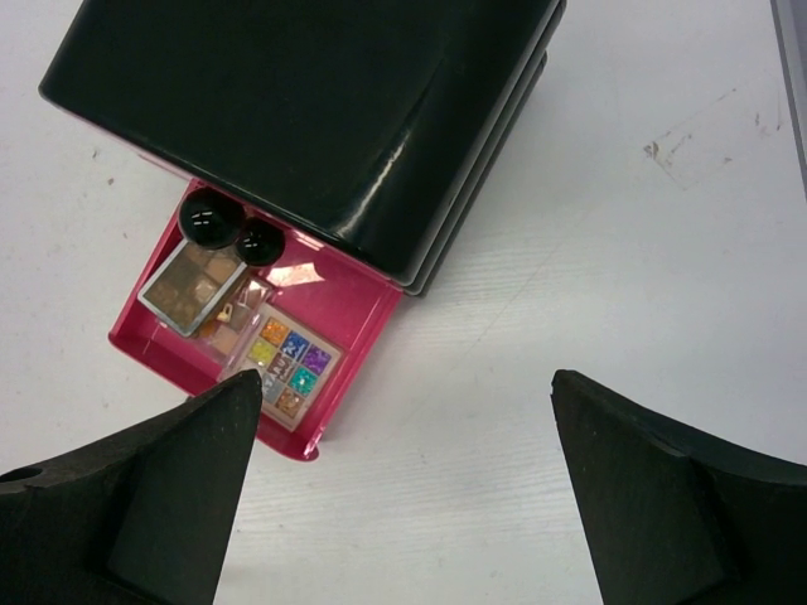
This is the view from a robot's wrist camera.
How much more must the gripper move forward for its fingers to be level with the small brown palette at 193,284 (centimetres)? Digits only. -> 16.9
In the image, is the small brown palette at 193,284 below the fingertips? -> No
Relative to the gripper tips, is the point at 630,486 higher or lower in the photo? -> Lower
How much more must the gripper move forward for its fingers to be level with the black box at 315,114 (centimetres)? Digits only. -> 11.3
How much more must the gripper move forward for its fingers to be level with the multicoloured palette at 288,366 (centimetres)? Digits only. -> 13.1
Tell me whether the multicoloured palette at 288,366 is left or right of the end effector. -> left
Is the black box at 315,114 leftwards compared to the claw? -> Yes
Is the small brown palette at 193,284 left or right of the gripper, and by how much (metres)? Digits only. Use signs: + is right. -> -0.152
